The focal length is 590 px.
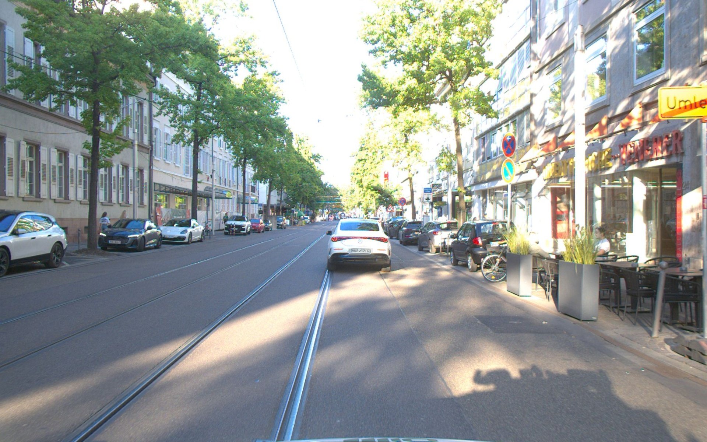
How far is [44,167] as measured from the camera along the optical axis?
28313 millimetres

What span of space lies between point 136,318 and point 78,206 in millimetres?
26221

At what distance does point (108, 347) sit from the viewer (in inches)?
269

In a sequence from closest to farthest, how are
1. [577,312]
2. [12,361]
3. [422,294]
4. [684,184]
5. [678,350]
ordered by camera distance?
1. [12,361]
2. [678,350]
3. [577,312]
4. [422,294]
5. [684,184]

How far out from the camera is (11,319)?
28.5 feet

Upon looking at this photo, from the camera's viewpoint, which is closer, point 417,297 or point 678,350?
point 678,350

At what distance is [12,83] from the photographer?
23.3 metres

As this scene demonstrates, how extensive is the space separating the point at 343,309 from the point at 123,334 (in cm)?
350

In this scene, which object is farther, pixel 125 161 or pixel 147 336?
pixel 125 161

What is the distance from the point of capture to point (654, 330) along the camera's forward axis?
7860mm

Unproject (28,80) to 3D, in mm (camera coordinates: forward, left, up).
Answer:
(23325, 12995, 5108)

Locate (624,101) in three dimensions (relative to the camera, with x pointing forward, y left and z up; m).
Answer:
(18.42, -8.23, 3.42)

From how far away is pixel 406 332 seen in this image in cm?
799

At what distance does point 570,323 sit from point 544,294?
3.70 m

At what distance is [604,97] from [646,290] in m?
12.8

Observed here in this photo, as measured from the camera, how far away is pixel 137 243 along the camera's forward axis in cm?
2674

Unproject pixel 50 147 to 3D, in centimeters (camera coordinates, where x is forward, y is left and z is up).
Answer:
(2903, 1506, 325)

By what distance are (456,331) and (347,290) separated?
15.4 ft

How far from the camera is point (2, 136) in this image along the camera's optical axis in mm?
25054

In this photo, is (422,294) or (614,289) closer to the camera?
(614,289)

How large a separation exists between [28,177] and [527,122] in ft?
76.7

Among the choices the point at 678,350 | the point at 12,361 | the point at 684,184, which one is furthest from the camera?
the point at 684,184

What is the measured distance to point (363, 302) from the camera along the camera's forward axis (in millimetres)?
10624
